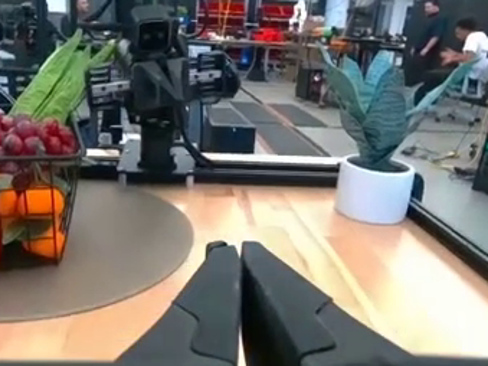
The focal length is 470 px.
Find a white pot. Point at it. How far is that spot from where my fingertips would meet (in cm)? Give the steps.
Where the fingertips would meet: pixel (232, 275), depth ~ 10.9 cm
White pot: pixel (373, 190), depth ~ 62.2 cm
Ahead = object depth - fingertip depth = 62.2 - 10.9 = 51.3 cm
Right of the fingertips ~ 23.9 cm
Down from the fingertips ~ -2.5 cm
Total distance = sqrt(ahead**2 + right**2 + down**2) = sqrt(51.3**2 + 23.9**2 + (-2.5)**2) = 56.6 cm
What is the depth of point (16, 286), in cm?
42.5
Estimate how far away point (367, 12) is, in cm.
458.8
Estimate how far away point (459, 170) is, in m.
3.809
